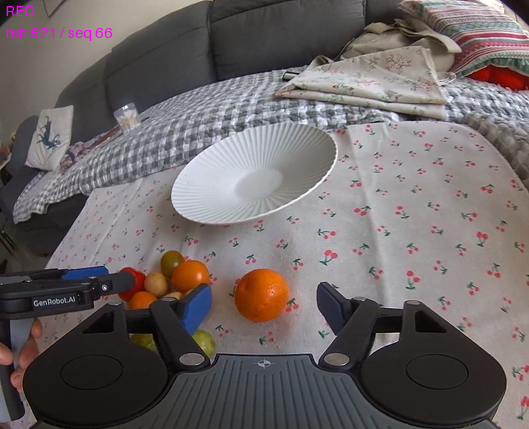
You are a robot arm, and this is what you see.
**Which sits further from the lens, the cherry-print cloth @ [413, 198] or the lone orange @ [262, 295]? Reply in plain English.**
Measured from the camera, the farther of the lone orange @ [262, 295] and the cherry-print cloth @ [413, 198] is the cherry-print cloth.

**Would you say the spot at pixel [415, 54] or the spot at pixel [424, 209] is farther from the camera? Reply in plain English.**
Of the pair the spot at pixel [415, 54] and the spot at pixel [424, 209], the one farther out is the spot at pixel [415, 54].

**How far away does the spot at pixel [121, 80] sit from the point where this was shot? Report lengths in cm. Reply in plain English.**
The spot at pixel [121, 80] has a depth from the camera of 85.4 centimeters.

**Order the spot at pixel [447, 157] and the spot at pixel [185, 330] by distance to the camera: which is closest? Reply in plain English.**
From the camera's viewpoint, the closer of the spot at pixel [447, 157] and the spot at pixel [185, 330] is the spot at pixel [185, 330].

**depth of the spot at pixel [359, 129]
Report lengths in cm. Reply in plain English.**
The distance from the camera to the spot at pixel [359, 129] is 32.1 centimeters.

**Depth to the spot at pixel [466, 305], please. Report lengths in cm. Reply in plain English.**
The estimated depth of the spot at pixel [466, 305] from the camera is 13.7 centimeters.

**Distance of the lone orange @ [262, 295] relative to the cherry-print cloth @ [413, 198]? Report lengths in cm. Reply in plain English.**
The cherry-print cloth @ [413, 198] and the lone orange @ [262, 295] are 18.8 centimeters apart.

